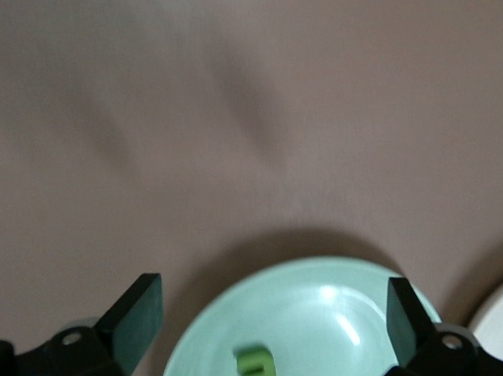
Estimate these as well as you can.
distance from fingertips to the green plate near (316, 305)?
[a] 11.3 centimeters
[b] 5.5 centimeters
[c] 2.6 centimeters
[d] 23.4 centimeters
=> [a] 11.3 centimeters
